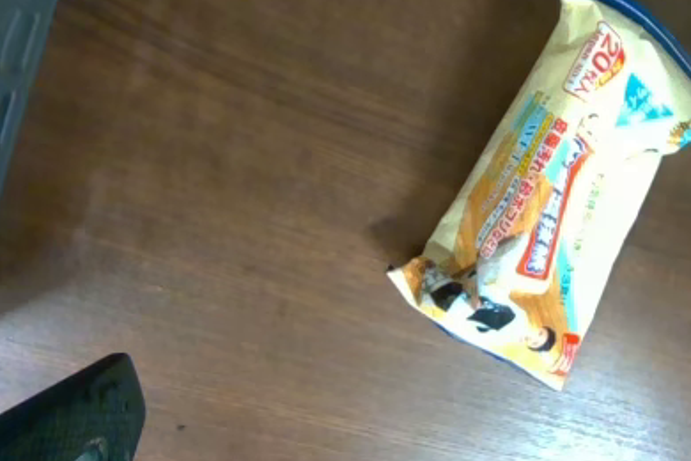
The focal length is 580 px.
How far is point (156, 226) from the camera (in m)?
0.318
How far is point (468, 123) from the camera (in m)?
0.338
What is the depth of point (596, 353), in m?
0.376
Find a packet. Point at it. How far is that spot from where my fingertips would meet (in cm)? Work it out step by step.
Where the fingertips would meet: at (421, 383), depth ≈ 9.5 cm
Packet: at (615, 101), depth ≈ 30.8 cm
Forward = object depth − fingertip depth = 30.8 − 9.5 = 21.3 cm
Right of the fingertips ≈ 10.2 cm
Down from the fingertips ≈ -7.5 cm
Total distance = √(forward² + right² + down²) = √(21.3² + 10.2² + (-7.5)²) = 24.8 cm
